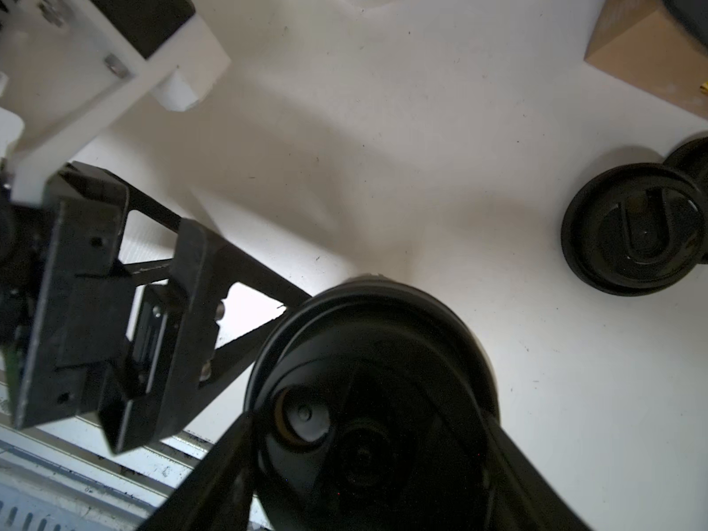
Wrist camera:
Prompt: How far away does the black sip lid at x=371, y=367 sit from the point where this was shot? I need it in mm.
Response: 84 mm

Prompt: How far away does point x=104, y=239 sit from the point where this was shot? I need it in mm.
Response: 89 mm

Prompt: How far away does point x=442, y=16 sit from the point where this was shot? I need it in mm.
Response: 200 mm

